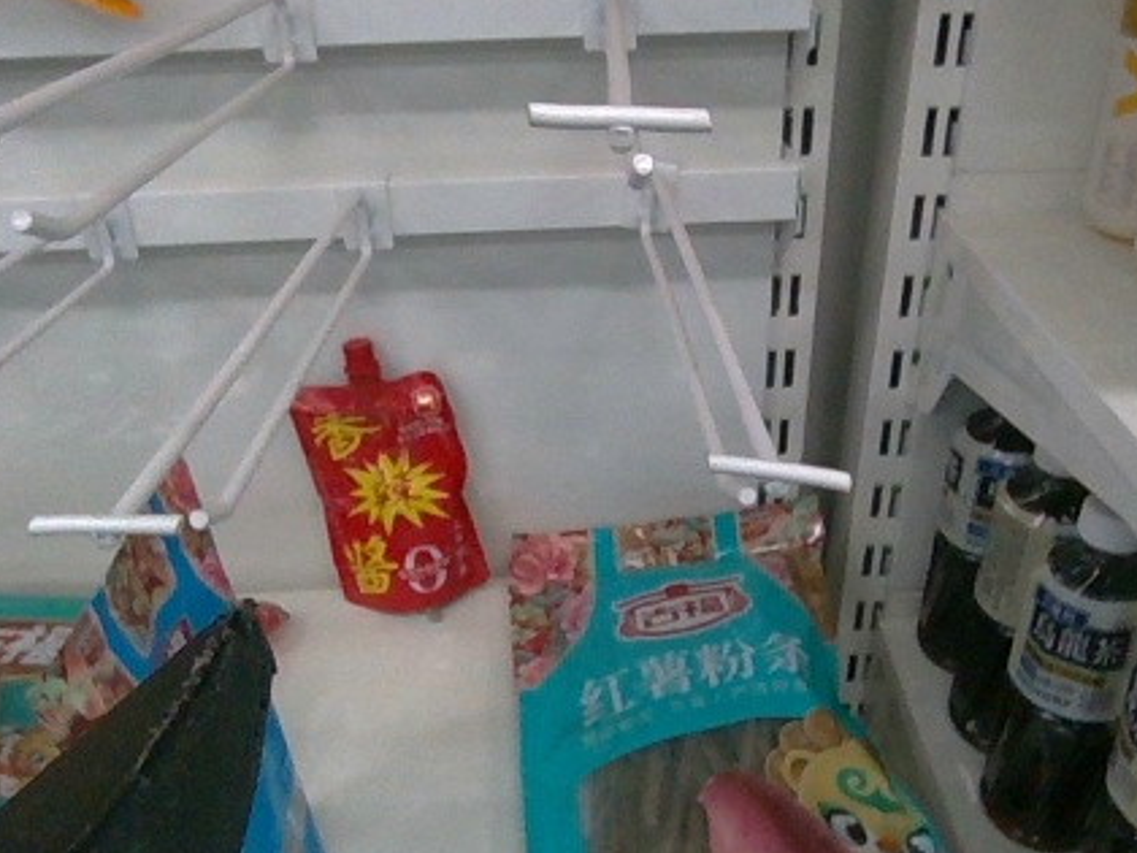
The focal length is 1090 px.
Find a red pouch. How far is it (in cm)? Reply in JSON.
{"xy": [380, 440], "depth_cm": 64.7}
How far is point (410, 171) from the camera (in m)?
0.568
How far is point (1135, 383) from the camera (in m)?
0.436
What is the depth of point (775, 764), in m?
0.510
